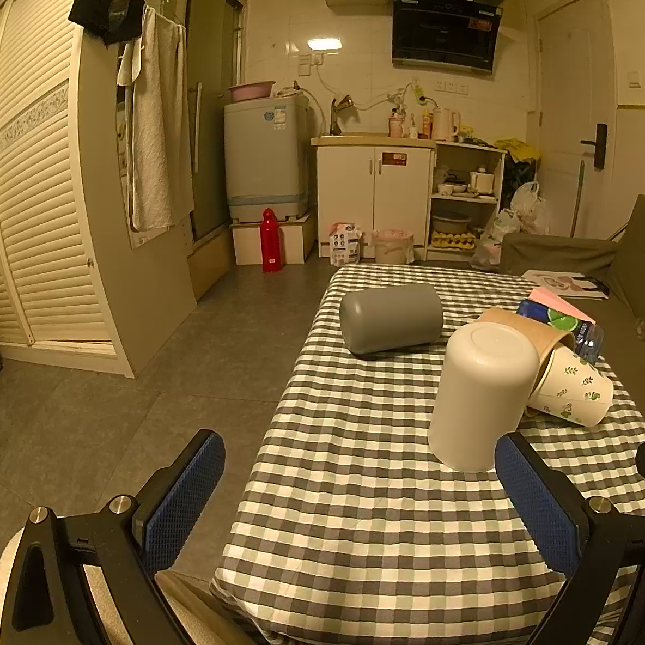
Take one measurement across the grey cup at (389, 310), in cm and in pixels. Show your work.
Actual span ≈ 6.9 cm
Opposite edges: (385, 287), (397, 349)
Span in the image = √((397 - 385)² + (349 - 287)²) = 63 px
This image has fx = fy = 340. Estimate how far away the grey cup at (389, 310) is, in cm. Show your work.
Depth = focal length · actual span / span in the image = 340 · 6.9 / 63 = 37.2 cm
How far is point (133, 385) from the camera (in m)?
1.051
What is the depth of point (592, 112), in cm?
116.3
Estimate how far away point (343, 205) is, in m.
1.995
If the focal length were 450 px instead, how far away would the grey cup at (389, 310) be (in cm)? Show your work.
Depth = focal length · actual span / span in the image = 450 · 6.9 / 63 = 49.3 cm
